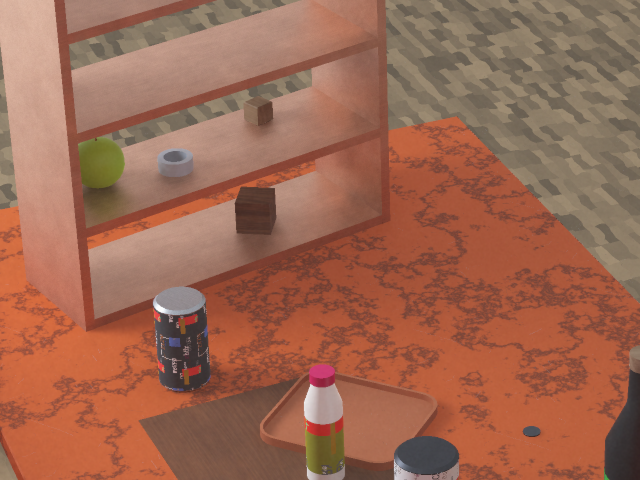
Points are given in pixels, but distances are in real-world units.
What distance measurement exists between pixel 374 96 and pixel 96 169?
0.414 metres

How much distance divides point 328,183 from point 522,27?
2346mm

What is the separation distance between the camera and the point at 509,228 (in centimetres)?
336.8

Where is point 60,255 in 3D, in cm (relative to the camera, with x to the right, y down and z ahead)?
(-34.4, 2.1, 315.9)

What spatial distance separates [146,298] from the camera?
3207 mm

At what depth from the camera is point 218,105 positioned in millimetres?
5419

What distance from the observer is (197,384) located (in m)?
3.025

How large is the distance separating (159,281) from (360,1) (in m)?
0.470

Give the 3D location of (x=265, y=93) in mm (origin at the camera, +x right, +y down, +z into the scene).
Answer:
(-125, -336, 5465)

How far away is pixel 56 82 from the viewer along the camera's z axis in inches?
117.99

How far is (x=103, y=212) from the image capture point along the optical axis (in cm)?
313.2

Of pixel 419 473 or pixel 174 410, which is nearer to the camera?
pixel 419 473

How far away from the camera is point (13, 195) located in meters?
5.078

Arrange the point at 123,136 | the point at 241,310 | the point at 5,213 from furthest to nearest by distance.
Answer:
the point at 123,136, the point at 5,213, the point at 241,310

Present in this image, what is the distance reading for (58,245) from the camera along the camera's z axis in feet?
10.348

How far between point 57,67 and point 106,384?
0.411 meters

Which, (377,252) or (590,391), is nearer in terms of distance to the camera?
(590,391)
